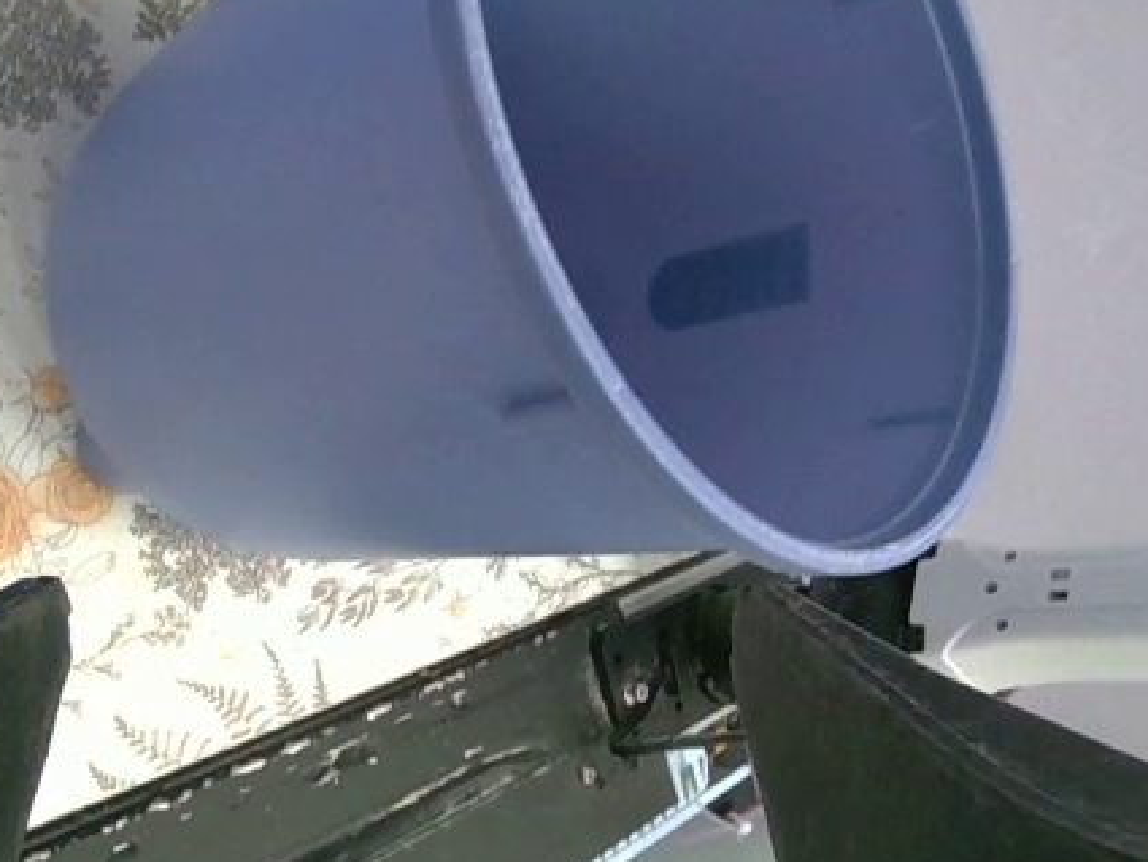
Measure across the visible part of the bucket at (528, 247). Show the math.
Physical span ≈ 30.8 cm
Edge pixels: (66, 185), (1000, 185)
Span in pixels = 1000 - 66 = 934 px
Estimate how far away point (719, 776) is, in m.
0.671
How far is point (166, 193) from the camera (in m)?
0.324
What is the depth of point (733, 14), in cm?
40.7
